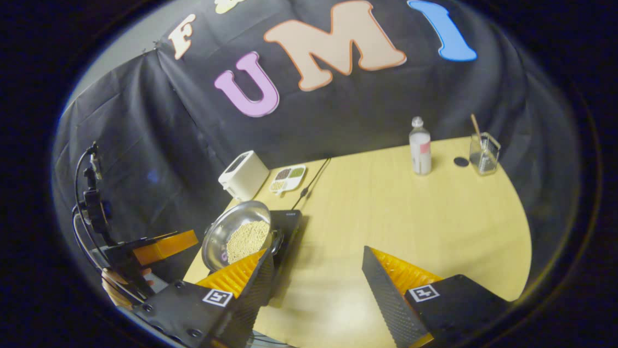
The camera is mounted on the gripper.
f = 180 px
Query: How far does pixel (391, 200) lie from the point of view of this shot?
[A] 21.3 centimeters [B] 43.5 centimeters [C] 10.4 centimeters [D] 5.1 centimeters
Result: [B] 43.5 centimeters
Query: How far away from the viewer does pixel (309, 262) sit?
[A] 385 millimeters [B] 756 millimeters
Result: [A] 385 millimeters
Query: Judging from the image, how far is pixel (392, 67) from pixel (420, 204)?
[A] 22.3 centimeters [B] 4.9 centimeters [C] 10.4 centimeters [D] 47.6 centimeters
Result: [D] 47.6 centimeters
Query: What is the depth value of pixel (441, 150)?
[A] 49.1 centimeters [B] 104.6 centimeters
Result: [A] 49.1 centimeters
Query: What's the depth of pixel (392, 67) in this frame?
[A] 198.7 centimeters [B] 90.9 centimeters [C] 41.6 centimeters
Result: [C] 41.6 centimeters
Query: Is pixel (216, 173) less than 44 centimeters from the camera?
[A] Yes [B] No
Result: [B] No
